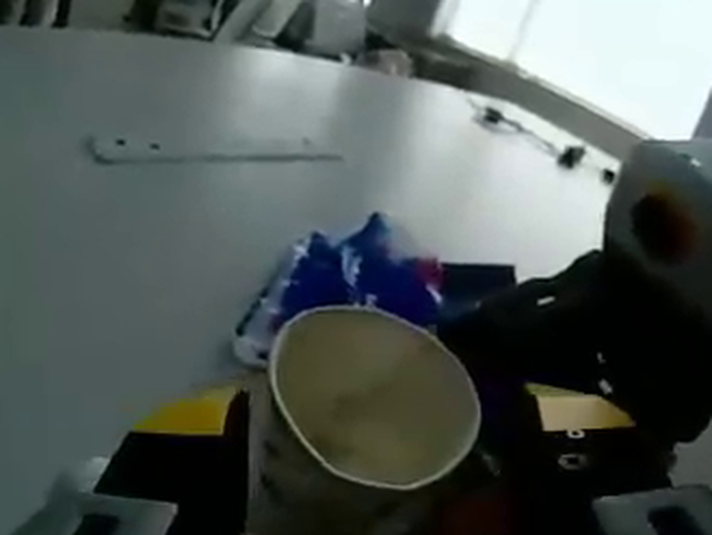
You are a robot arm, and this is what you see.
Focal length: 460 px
The camera depth at point (466, 410) is 0.15 meters.
The direct distance between point (284, 167) and point (466, 410) works out to 0.36 meters.
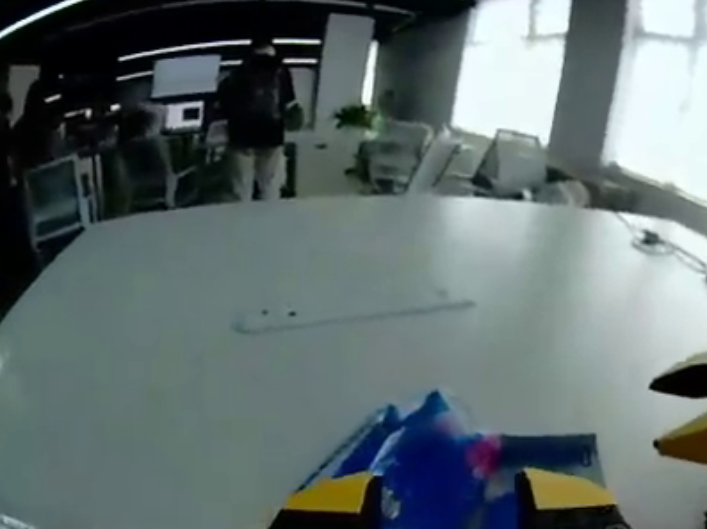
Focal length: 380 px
The camera depth at point (264, 98) is 2.32 meters.
The direct distance between point (567, 162) and point (218, 455) works out to 3.05 meters.
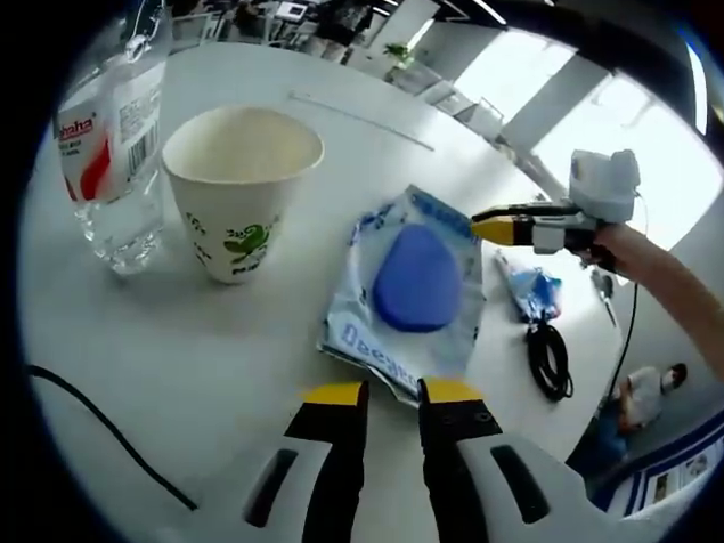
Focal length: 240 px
The camera depth at point (450, 281) is 0.20 meters.
The direct distance between point (311, 87) and point (262, 139) works out to 0.40 meters.
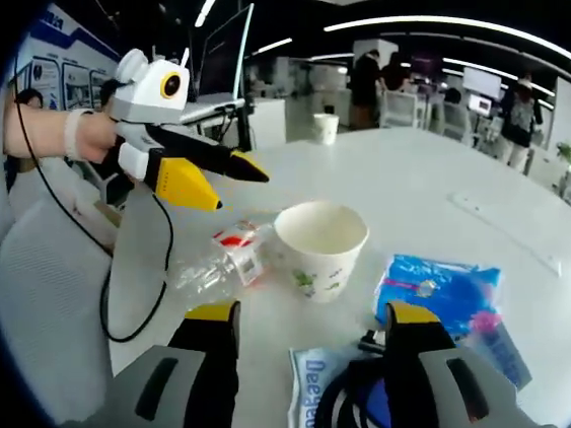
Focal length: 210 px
The camera depth at point (266, 66) is 3.78 meters.
The direct distance between point (153, 339) and point (316, 387) works out to 0.16 meters.
